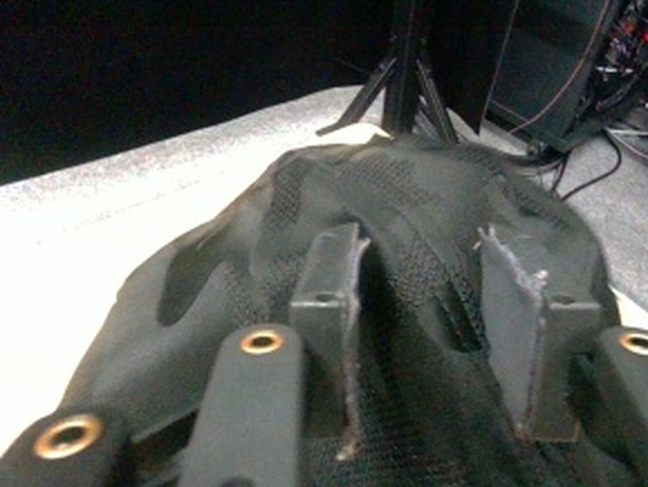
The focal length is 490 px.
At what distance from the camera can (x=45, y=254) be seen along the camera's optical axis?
0.45m

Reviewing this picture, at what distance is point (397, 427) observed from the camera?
11.2 centimetres

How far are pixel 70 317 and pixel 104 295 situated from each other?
0.03 metres

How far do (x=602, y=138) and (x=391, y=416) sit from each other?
194.0cm

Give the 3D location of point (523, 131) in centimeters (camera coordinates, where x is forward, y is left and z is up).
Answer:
(152.5, -64.9, 36.4)

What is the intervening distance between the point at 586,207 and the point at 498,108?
0.43m

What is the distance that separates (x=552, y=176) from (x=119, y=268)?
4.686 ft

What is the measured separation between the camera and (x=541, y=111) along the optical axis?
4.735 ft

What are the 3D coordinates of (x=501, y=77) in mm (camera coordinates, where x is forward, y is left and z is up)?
(1515, -570, 534)

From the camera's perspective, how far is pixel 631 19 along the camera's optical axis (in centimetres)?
149.7

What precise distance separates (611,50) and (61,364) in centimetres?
171.5

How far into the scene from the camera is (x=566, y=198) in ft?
4.76

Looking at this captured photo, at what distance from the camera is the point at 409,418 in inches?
4.38

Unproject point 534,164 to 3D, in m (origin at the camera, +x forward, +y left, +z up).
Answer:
(1.524, -0.687, 0.255)

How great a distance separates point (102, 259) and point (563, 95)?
136.5 centimetres

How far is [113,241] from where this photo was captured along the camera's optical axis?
18.29 inches

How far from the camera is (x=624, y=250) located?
1.30 m

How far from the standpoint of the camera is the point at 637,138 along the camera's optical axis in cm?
168.6
